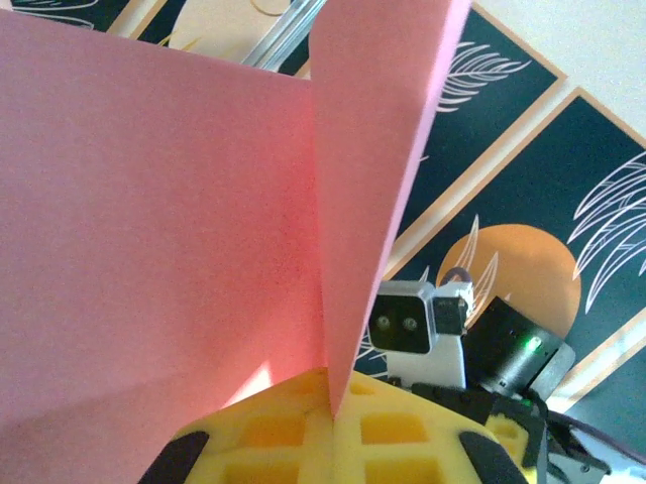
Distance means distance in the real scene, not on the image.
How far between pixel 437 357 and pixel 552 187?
1.727 feet

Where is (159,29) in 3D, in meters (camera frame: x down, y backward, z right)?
(-0.302, -0.555, -0.226)

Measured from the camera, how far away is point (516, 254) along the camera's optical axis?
2.149 feet

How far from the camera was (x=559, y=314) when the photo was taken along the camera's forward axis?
24.89 inches

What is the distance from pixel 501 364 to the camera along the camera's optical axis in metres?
0.285

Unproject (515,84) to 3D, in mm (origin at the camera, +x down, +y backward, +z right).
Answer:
(-267, -660, 324)

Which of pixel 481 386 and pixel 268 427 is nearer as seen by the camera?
pixel 268 427

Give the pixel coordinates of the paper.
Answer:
(152,203)

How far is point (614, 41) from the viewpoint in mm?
618

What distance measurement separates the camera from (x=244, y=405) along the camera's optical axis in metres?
0.073

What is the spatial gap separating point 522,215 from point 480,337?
43.1cm

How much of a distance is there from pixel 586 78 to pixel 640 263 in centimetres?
30.5

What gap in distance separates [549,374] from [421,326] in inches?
5.05

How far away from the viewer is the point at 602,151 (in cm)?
63.1

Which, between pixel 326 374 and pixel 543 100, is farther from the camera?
pixel 543 100

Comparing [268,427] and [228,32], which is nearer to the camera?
[268,427]

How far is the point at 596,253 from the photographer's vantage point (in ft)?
2.066

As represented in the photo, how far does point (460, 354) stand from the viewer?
0.247 metres
